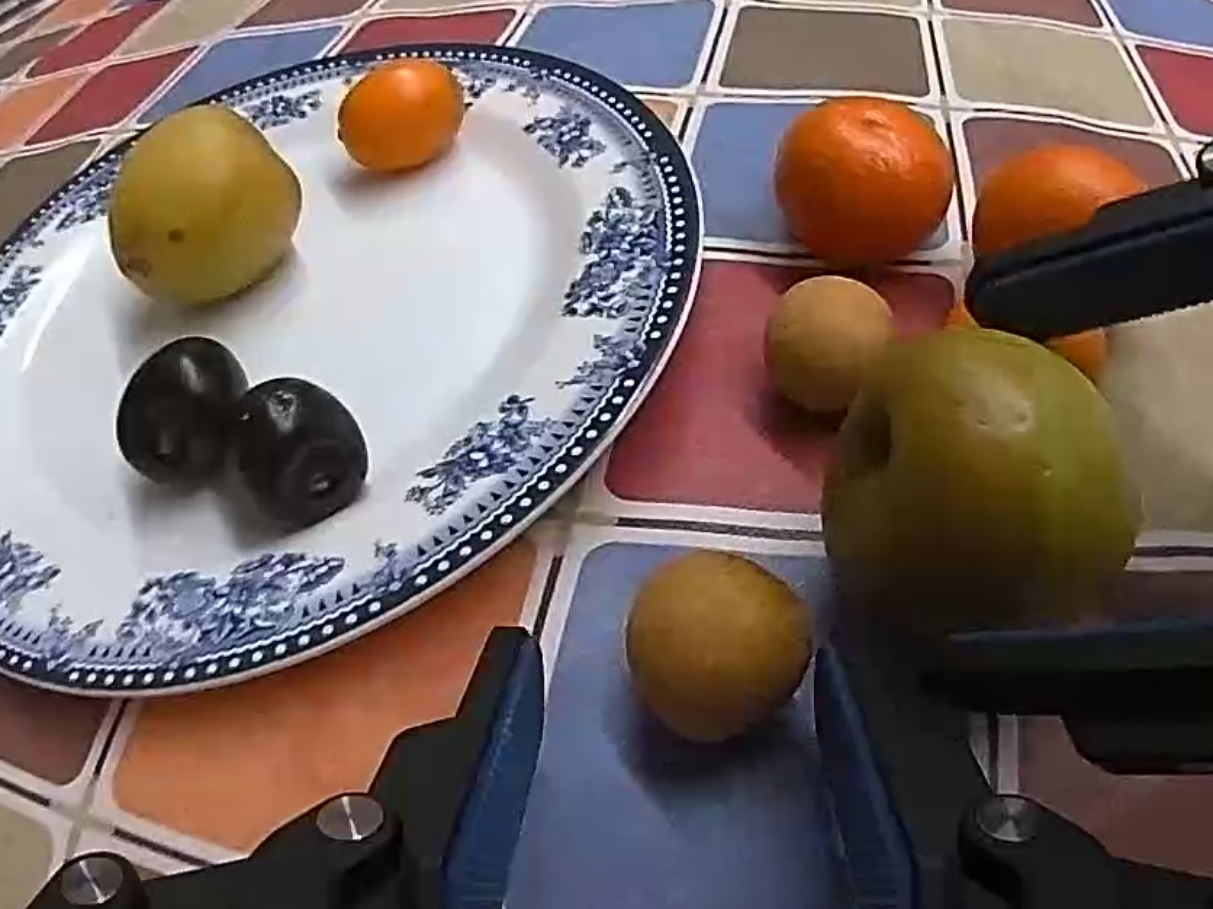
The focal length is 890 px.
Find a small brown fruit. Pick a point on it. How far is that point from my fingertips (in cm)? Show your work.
Where the fingertips would meet: pixel (676, 660), depth ≈ 13.1 cm
Small brown fruit: pixel (718, 642), depth ≈ 11.9 cm
Ahead = object depth - fingertip depth = 11.9 - 13.1 = -1.2 cm
Right of the fingertips ≈ 0.6 cm
Down from the fingertips ≈ -0.6 cm
Total distance = sqrt(ahead^2 + right^2 + down^2) = sqrt((-1.2)^2 + 0.6^2 + (-0.6)^2) = 1.5 cm
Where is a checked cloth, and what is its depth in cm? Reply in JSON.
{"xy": [835, 23], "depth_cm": 29.1}
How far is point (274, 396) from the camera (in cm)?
14.9
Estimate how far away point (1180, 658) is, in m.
0.08
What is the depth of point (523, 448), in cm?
15.7
